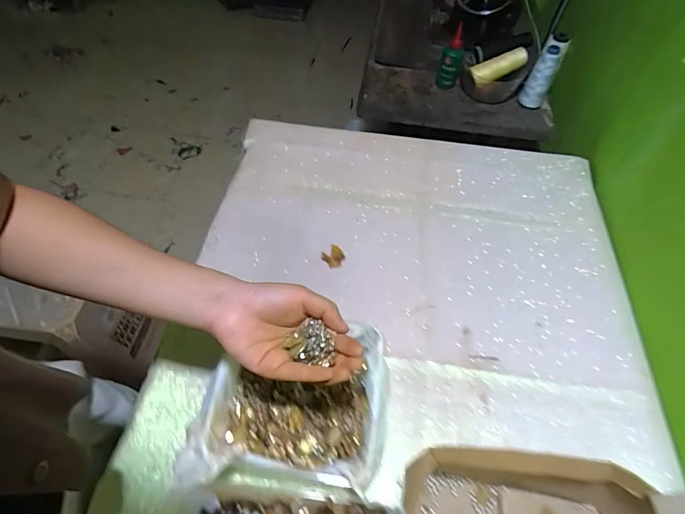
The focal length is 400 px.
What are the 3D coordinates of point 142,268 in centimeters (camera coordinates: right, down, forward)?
(-16.6, 1.0, 32.8)

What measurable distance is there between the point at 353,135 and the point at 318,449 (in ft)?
1.716

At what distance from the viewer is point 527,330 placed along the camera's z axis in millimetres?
527

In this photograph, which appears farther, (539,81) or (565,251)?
(539,81)

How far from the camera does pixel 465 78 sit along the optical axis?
79.7 centimetres

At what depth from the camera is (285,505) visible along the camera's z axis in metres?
0.371

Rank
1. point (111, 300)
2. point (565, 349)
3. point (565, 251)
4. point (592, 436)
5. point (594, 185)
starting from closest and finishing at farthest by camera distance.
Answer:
point (111, 300), point (592, 436), point (565, 349), point (565, 251), point (594, 185)

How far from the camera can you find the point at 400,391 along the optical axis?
0.480m

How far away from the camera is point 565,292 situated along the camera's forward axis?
1.844ft

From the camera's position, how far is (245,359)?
329 mm

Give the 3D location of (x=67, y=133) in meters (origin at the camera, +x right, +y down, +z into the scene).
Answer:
(-1.214, -0.547, 1.743)

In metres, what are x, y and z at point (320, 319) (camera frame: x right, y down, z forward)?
(-0.019, 0.053, 0.342)

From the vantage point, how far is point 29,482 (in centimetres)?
24.4

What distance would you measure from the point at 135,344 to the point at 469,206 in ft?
3.042

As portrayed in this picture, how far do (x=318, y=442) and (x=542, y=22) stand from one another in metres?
1.265

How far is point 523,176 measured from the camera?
67.9cm

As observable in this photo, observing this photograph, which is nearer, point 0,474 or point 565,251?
point 0,474

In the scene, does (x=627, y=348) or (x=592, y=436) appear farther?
(x=627, y=348)

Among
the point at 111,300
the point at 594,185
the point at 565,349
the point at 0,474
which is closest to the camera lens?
the point at 0,474

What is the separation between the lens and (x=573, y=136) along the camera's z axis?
0.740 m

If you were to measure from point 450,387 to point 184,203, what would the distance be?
4.555ft

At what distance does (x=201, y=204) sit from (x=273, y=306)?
54.06 inches

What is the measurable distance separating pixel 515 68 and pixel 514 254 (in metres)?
0.391
